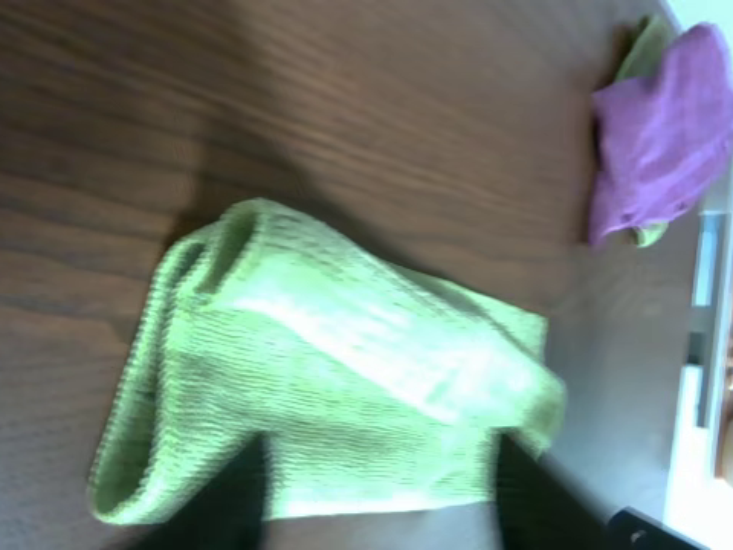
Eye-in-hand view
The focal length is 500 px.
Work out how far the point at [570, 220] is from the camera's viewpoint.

Maybe 407 mm.

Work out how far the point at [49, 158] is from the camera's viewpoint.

Maybe 142 mm.

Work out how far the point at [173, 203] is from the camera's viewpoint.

Maybe 169 mm.

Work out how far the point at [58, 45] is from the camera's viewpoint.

Maybe 141 mm.

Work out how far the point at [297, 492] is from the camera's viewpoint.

Maybe 204 mm.

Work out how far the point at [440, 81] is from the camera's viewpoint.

Maybe 267 mm.

